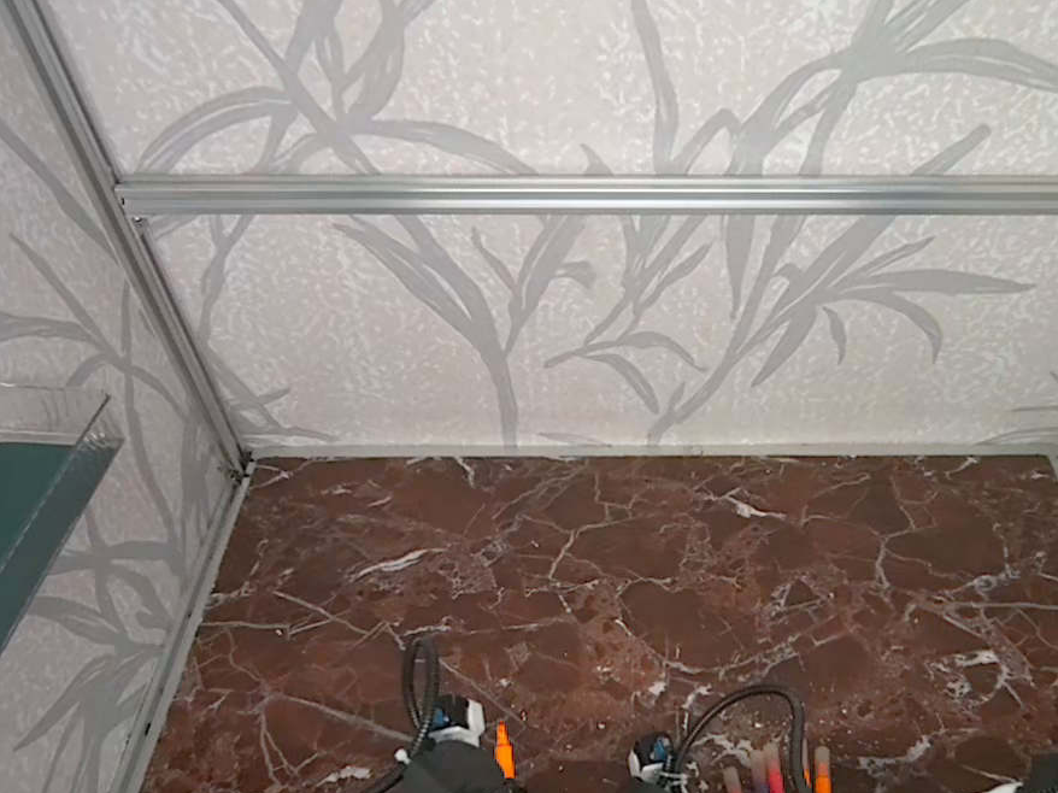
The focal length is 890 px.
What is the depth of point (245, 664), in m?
1.029
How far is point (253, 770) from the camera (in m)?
0.943
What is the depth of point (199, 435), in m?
1.193
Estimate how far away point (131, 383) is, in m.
1.044
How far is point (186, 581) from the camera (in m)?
1.161
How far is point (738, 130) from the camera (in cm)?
93.9
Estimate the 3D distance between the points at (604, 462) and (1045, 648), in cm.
60.7
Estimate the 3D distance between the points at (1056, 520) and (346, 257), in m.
0.959
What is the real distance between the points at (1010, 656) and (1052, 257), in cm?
47.5
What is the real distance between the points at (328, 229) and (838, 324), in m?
0.627
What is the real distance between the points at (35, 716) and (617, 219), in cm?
79.7
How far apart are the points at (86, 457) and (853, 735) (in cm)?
79.2
